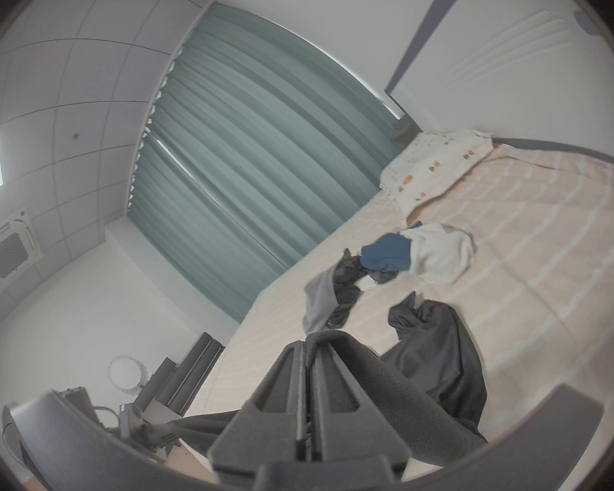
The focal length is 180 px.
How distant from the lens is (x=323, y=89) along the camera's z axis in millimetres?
1180

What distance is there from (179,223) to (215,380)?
1.986 meters

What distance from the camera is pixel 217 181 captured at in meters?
1.723

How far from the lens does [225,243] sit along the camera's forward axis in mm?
2076

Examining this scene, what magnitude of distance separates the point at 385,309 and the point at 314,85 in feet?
5.314

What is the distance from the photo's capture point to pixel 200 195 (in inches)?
72.49

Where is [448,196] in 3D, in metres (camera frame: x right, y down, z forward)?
(0.460, -0.161, 0.502)

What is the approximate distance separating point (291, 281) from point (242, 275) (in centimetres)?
120.3

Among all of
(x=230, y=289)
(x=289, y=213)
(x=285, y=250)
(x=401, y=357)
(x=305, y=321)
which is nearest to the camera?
(x=401, y=357)

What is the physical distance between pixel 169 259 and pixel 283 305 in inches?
100.51

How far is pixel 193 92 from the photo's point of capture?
1.316 metres

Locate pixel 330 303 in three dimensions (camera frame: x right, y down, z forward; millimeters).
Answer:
(68, 167, 517)

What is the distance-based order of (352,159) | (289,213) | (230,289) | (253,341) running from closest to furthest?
(253,341)
(352,159)
(289,213)
(230,289)

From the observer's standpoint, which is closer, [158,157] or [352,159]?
[352,159]

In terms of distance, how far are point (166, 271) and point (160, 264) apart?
15.5 cm

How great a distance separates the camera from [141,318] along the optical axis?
2.012 m

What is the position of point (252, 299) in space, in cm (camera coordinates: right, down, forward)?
(-75.9, 74.9, 243.1)

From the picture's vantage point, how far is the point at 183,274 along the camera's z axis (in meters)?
2.595

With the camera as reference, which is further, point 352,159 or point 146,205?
point 146,205

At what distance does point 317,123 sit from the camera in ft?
4.317

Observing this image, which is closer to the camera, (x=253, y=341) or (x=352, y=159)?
(x=253, y=341)

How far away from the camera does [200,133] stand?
59.41 inches

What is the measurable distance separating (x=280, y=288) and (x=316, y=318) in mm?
895
